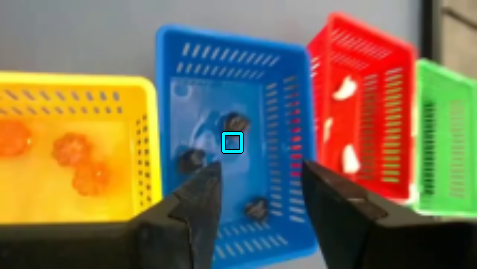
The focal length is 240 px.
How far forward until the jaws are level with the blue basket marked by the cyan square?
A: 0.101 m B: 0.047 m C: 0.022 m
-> A
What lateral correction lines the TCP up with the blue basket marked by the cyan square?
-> Left: 0.015 m.
